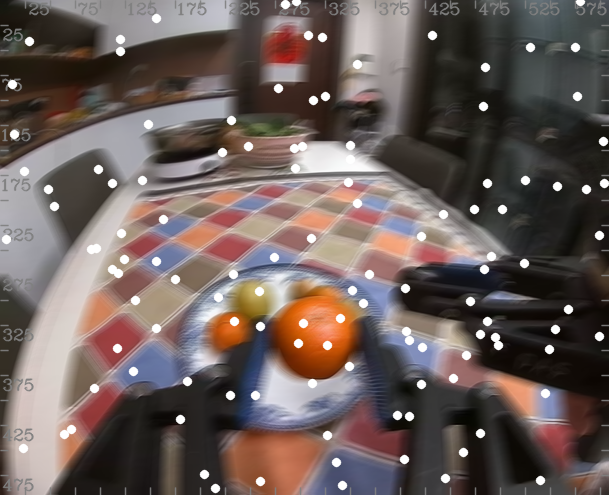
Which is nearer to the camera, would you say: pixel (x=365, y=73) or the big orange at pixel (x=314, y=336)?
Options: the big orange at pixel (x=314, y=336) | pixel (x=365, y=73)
the big orange at pixel (x=314, y=336)

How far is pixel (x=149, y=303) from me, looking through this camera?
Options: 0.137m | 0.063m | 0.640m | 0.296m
0.296m

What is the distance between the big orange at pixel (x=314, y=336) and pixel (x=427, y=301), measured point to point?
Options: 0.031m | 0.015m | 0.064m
0.064m

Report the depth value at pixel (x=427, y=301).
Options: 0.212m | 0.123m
0.123m

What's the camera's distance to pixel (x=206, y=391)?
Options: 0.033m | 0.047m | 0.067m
0.067m

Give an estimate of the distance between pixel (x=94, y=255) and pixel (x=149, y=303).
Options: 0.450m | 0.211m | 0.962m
0.211m

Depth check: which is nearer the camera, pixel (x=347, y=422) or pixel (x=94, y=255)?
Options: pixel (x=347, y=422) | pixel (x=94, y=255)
pixel (x=347, y=422)

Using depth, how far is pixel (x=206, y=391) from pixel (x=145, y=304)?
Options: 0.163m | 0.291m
0.291m

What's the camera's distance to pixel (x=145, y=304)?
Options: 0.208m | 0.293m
0.293m

